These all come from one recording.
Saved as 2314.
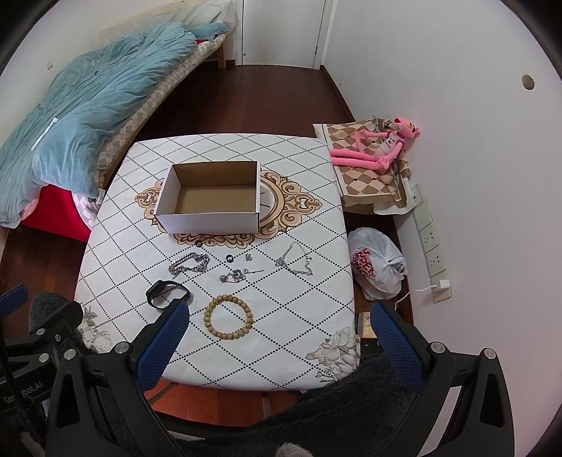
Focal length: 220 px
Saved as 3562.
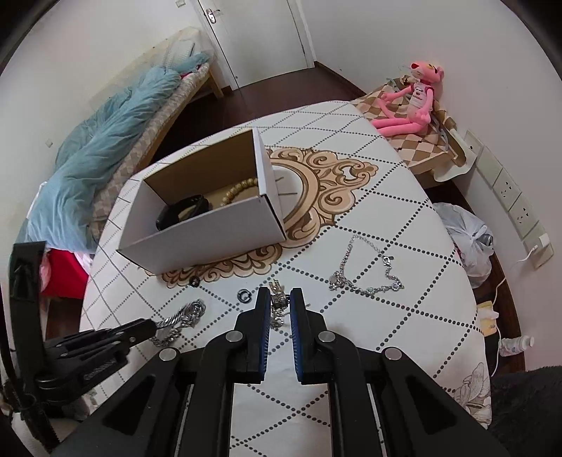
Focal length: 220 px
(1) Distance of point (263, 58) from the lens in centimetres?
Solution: 166 cm
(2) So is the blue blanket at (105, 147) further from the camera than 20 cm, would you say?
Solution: Yes
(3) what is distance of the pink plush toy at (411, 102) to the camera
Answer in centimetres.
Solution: 52 cm
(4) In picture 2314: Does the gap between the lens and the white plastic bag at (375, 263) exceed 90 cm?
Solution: No
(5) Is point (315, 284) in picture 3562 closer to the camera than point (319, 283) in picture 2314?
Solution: Yes
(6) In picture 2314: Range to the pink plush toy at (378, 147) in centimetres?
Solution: 78 cm
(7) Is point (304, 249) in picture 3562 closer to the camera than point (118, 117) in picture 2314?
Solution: Yes
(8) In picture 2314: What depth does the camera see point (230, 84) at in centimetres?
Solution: 155 cm
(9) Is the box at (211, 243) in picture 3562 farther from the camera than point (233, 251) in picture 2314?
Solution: No
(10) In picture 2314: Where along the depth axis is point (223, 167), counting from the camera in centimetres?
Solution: 39 cm
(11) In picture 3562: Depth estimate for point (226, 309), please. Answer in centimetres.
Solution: 20 cm
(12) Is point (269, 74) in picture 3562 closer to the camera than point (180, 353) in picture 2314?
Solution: No
